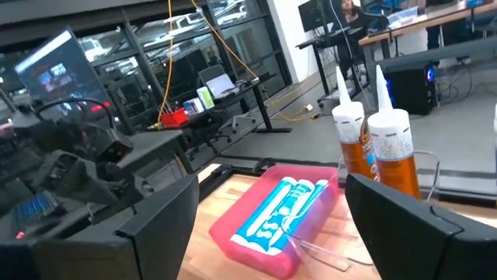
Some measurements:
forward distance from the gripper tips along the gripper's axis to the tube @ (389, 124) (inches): 8.5
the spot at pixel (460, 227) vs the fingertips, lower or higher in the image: lower
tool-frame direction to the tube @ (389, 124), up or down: down
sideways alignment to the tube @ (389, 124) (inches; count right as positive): +6.5
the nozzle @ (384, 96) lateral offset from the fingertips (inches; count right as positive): +6.3
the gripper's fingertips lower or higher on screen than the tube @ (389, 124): lower
